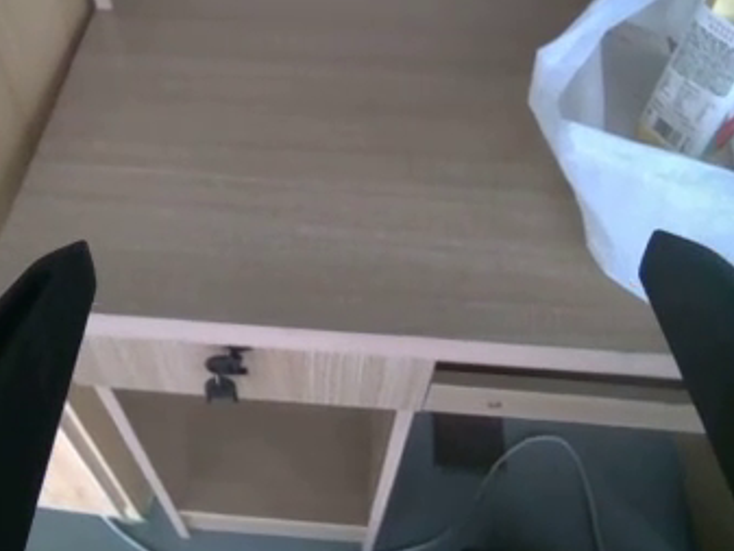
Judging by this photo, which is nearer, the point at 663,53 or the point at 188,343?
the point at 188,343

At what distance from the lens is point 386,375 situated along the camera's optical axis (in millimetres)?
545

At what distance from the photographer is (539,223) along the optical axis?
0.54 metres

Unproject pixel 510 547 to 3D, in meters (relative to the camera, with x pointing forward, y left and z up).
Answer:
(1.087, -0.207, -0.404)

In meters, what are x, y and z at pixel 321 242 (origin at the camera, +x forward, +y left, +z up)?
(0.507, 0.034, 0.022)

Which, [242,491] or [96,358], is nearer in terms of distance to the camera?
[96,358]

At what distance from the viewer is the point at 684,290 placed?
4.86 inches

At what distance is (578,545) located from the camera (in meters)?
1.10

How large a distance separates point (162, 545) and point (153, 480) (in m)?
0.27

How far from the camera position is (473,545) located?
108.4 centimetres

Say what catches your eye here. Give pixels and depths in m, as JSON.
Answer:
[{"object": "bag", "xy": [691, 192], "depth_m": 0.427}]

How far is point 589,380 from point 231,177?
1.015ft

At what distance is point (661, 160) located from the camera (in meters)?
0.42

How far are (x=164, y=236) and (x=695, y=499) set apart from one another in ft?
3.18

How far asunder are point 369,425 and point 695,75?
26.81 inches

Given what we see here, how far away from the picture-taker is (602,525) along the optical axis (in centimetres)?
112.1

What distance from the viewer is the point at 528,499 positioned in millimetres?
1132

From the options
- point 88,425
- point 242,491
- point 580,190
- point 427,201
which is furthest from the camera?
point 242,491
